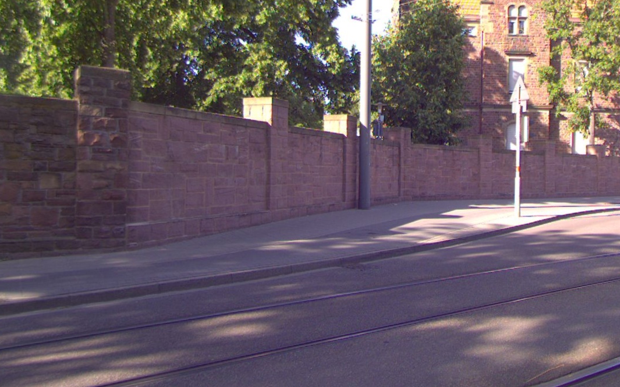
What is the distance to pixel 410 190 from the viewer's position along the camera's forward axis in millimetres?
21565

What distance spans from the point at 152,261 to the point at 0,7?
10800 mm

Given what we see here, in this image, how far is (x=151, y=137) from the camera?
9950 mm

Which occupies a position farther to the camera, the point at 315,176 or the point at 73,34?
the point at 73,34

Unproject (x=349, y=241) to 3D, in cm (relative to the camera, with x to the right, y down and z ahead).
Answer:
(72, 83, 1028)

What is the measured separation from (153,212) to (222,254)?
75.9 inches

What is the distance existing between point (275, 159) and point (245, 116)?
55.1 inches

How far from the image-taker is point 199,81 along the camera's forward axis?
36032 mm

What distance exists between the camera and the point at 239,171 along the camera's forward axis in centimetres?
1229

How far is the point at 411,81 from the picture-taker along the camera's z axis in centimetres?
2872

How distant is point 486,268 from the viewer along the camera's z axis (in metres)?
8.53

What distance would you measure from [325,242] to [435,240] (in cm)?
247

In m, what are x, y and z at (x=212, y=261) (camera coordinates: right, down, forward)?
(-1.35, 0.91, 8.32)

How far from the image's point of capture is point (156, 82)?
36373 mm

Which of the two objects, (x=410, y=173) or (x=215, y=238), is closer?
(x=215, y=238)

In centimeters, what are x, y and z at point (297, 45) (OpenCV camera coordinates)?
(-69, -845, 3405)

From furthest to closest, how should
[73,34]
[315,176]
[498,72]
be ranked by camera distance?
[498,72], [73,34], [315,176]

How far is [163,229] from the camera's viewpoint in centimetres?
1022

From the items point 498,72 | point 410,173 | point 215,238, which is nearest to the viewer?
point 215,238

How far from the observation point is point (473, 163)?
23664mm

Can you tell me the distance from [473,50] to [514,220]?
1216 inches

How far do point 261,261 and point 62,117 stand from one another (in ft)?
12.1

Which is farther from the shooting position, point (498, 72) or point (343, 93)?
point (498, 72)
